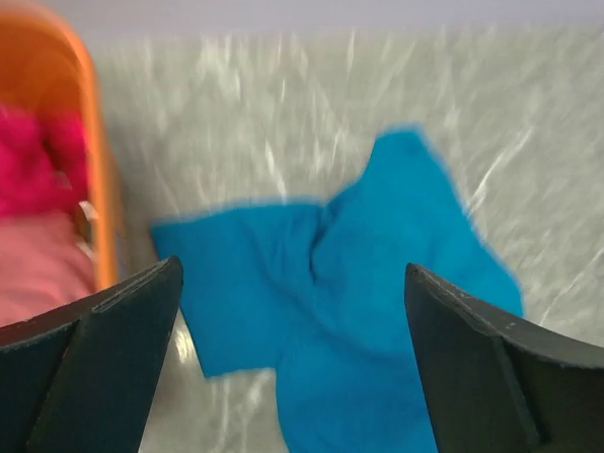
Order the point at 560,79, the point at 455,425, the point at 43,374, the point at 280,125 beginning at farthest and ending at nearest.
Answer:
the point at 560,79, the point at 280,125, the point at 455,425, the point at 43,374

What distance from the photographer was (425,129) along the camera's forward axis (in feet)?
1.772

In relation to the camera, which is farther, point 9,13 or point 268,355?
point 268,355

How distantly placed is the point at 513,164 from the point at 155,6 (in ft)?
1.667

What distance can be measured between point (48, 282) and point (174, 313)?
0.486ft

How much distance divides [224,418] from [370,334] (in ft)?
0.538

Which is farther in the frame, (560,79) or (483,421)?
(560,79)

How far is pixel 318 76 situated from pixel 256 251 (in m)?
0.264

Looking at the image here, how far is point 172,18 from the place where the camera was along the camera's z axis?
1.602ft

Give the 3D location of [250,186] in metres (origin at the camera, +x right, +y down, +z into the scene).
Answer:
(-0.059, -0.046, 0.463)

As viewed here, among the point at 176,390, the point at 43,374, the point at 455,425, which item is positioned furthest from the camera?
the point at 176,390

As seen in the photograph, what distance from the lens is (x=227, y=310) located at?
16.06 inches

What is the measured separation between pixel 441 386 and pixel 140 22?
53.1 cm

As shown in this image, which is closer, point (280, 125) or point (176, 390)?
point (176, 390)

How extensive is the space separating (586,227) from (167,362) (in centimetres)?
55.7

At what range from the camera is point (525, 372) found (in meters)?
0.066

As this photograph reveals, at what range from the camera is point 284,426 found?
1.254 feet

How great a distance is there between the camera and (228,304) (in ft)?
1.347

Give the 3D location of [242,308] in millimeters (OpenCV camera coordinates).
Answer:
(-61, 85, 411)

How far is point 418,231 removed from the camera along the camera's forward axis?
0.479 m

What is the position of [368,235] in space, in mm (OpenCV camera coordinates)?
(77, 10, 458)

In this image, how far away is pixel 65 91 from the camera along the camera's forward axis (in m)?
0.362

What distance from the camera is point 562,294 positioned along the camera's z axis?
1.612 ft
